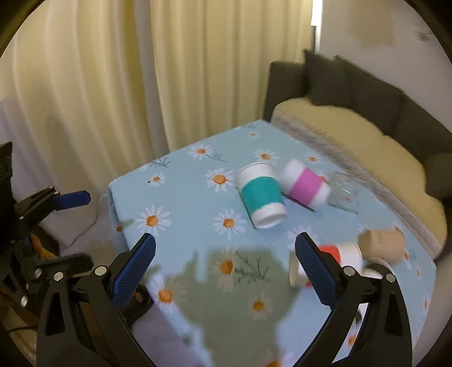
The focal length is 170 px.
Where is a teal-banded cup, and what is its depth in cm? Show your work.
Location: (258, 186)
Edges: (243, 202), (279, 188)
Apparent size = sqrt((279 - 243)**2 + (202 - 188)**2) = 39 px
Physical size ~ 6.1 cm
Depth = focal length * physical size / apparent size = 170 * 6.1 / 39 = 26.6 cm
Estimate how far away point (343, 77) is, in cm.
69.9
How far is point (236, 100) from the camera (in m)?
0.965
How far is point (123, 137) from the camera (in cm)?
68.3
